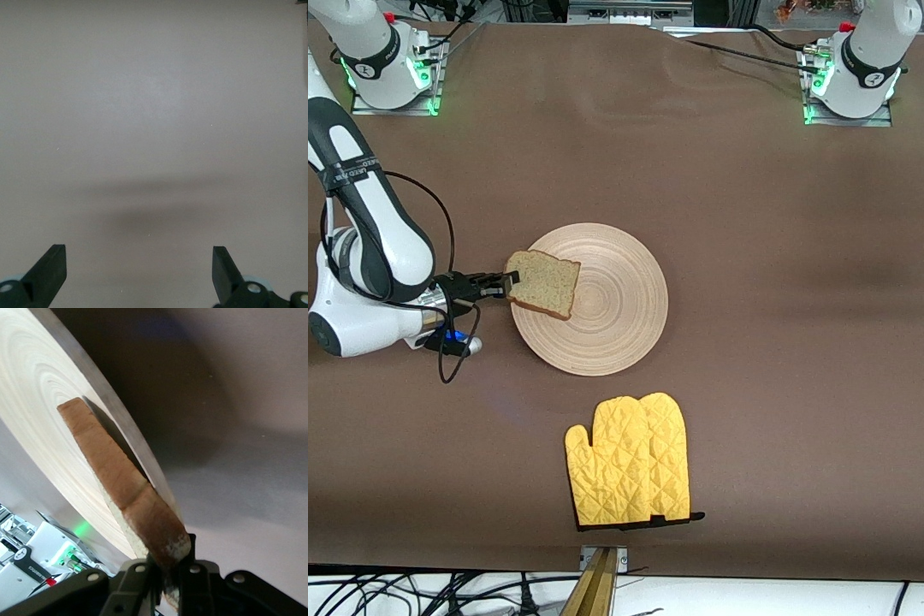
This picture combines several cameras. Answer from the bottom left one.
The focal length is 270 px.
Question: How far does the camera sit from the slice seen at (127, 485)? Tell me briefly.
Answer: Roughly 12.6 cm from the viewpoint.

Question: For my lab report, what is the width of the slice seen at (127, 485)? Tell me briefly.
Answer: Looks like 1.8 cm.

